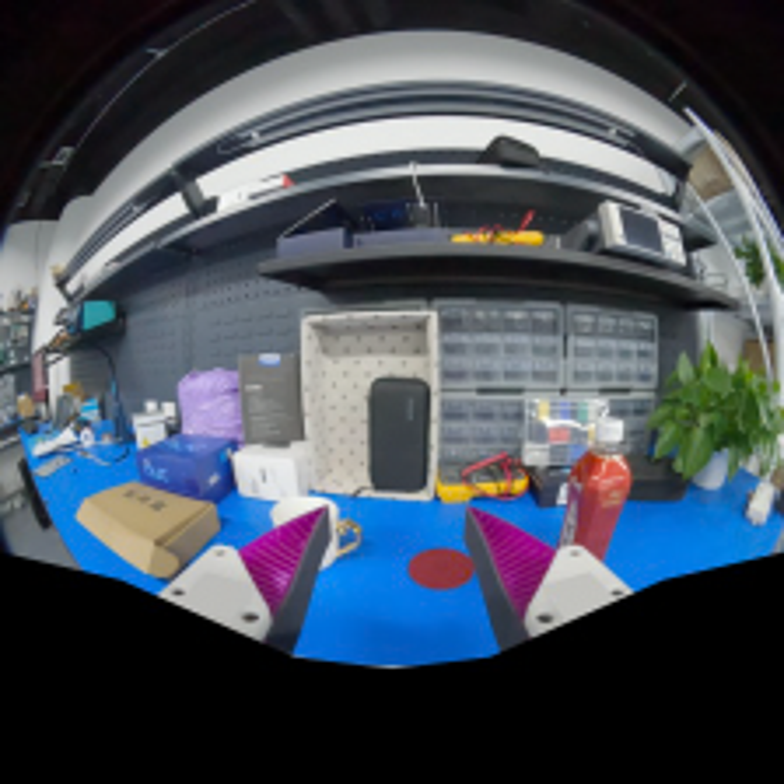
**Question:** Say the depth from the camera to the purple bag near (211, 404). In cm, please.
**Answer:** Approximately 62.4 centimetres.

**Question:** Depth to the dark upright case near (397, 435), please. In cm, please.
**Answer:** Approximately 55.0 centimetres.

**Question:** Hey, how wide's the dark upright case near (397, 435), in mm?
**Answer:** Approximately 109 millimetres.

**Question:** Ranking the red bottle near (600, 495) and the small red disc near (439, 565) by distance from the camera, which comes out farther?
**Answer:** The small red disc.

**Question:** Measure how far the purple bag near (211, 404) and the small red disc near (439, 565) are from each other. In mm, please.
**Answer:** Approximately 590 millimetres.

